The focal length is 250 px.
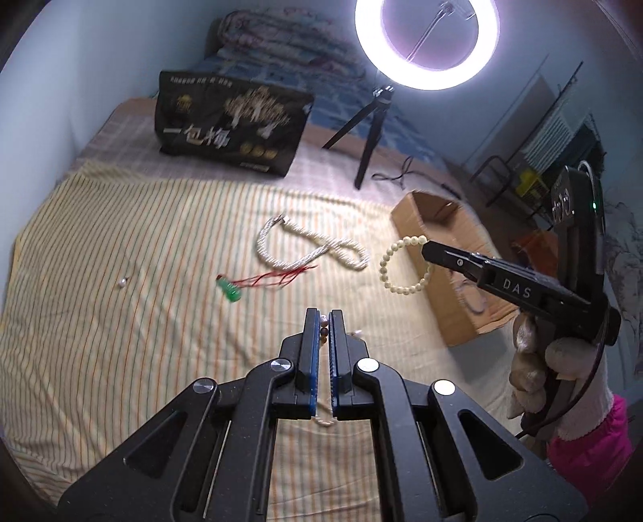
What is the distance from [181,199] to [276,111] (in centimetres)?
17.9

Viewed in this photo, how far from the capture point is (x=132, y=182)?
266 mm

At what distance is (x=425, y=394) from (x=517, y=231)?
2.485 meters

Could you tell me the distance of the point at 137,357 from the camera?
171mm

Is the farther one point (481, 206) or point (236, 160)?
point (481, 206)

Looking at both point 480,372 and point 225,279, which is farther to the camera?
point 480,372

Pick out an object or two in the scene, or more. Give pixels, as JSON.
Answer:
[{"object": "round cream bead bracelet", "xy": [402, 265]}]

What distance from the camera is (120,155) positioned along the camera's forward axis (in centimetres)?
28.4

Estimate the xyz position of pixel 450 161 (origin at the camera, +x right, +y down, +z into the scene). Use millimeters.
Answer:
(1185, -848, 1952)

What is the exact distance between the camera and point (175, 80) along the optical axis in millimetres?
237

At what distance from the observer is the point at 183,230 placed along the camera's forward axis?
0.874 feet

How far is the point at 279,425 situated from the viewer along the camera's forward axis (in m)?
0.193

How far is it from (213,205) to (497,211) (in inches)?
88.59

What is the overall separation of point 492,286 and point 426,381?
8.00 inches

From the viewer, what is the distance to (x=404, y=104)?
152.2cm

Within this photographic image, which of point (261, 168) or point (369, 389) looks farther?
point (261, 168)

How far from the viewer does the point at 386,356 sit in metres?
0.274

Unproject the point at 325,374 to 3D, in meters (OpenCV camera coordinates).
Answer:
(0.004, 0.132, 0.247)
